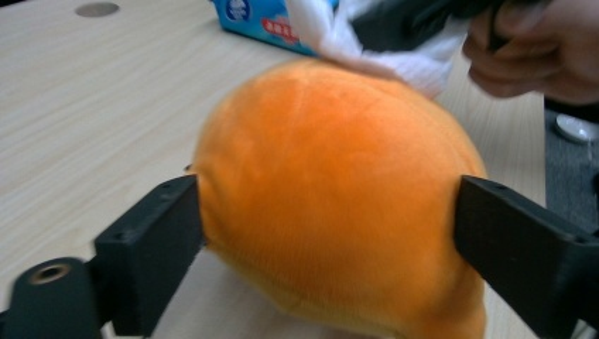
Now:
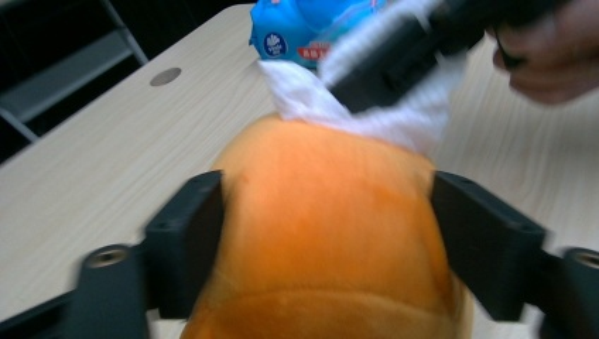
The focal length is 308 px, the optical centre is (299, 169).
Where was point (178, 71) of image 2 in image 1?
[115, 7]
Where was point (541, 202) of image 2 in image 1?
hidden
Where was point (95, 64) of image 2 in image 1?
out of view
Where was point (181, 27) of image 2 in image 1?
out of view
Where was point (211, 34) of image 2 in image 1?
out of view
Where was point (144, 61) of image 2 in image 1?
out of view
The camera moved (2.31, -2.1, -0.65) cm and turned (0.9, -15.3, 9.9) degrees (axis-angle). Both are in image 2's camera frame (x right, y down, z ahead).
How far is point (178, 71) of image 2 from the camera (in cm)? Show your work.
In image 1: (115, 7)
Lens distortion: small
With the camera's turn undone = (115, 7) rotated by (-0.9, 15.3, -9.9) degrees = (193, 55)
Parallax in y = 55 − 71 = -16 px
Pixels from centre = 55 − 169 = -114 px
Depth = (focal length × move down − pixels from centre × move ahead) / parallax = (308 × (-2.1) − (-114) × (-0.65)) / (-16) = (-646.8 − 74.1) / (-16) = -720.9 / (-16) = 45.1 cm
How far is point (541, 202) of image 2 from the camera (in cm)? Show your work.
In image 1: hidden, so can't triangulate
Depth ≈ 18.6 cm
